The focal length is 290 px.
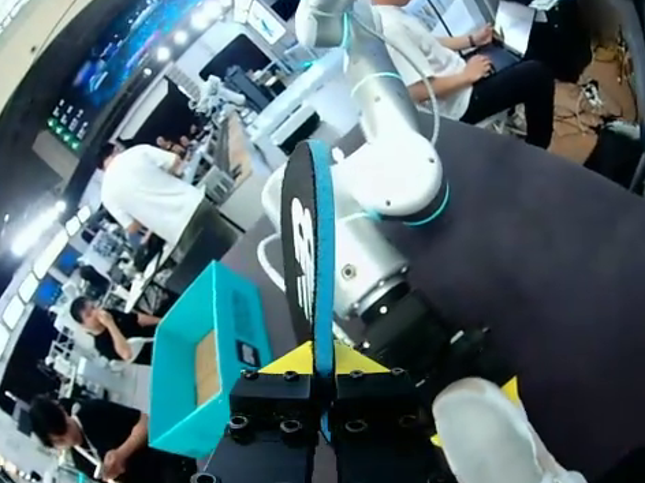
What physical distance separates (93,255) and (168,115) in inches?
136.27

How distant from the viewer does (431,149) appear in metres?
0.29

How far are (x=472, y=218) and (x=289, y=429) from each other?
0.45m

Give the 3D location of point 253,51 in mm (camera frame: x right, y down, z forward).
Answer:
(-1528, -4151, 5204)

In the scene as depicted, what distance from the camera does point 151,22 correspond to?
3967mm

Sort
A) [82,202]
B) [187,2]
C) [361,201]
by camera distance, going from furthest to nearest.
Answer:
[82,202] > [187,2] > [361,201]

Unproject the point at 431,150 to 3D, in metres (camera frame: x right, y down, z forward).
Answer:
(0.117, -0.098, 0.286)

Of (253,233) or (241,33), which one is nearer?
(253,233)

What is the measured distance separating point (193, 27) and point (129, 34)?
1491 mm

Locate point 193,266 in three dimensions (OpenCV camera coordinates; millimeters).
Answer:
(-651, 131, 1356)

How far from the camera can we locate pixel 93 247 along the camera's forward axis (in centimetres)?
454.9

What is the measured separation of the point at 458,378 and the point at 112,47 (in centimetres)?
733.6

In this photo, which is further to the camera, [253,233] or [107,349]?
[107,349]

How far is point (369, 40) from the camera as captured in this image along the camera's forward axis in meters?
0.42

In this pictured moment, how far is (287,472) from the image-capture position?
0.177 ft

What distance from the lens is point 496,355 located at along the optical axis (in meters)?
0.25

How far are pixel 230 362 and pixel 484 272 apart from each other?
0.42m

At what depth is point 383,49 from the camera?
42.5 cm

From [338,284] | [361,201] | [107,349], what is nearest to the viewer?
[338,284]

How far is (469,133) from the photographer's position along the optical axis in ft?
1.77

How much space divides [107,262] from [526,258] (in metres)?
6.24

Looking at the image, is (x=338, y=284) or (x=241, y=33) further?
(x=241, y=33)

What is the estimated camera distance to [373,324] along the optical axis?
0.910 ft
